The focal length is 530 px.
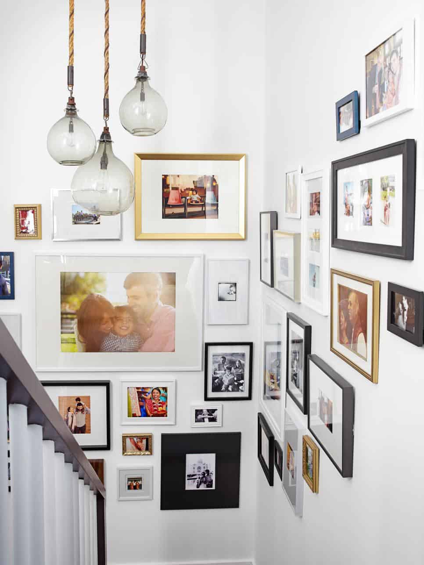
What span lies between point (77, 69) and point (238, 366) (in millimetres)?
1595

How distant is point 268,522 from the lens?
2387mm

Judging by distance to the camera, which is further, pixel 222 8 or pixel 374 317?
pixel 222 8

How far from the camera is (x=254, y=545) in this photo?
8.86 ft

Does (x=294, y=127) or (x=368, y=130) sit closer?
(x=368, y=130)

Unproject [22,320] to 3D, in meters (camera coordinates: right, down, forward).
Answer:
(-0.90, 0.18, 2.54)

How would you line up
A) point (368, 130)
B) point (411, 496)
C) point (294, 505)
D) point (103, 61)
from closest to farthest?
point (411, 496), point (368, 130), point (294, 505), point (103, 61)

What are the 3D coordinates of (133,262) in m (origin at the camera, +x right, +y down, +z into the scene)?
(-0.37, -0.09, 2.53)

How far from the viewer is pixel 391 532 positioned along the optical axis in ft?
3.58

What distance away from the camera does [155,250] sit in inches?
100

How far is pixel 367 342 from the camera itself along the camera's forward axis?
1.19 m

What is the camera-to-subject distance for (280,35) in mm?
2145

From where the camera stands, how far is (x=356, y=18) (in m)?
1.26

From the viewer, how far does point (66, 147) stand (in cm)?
156

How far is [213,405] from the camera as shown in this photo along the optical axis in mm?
2631

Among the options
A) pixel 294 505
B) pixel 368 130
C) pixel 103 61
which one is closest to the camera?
pixel 368 130

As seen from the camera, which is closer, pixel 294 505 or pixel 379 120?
pixel 379 120

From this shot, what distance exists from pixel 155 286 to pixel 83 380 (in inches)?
22.8

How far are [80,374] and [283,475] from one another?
1.09m

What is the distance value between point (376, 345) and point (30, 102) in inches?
78.9

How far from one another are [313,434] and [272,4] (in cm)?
180

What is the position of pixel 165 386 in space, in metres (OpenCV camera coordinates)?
(-0.23, 0.51, 2.60)

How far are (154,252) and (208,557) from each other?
1.57 metres
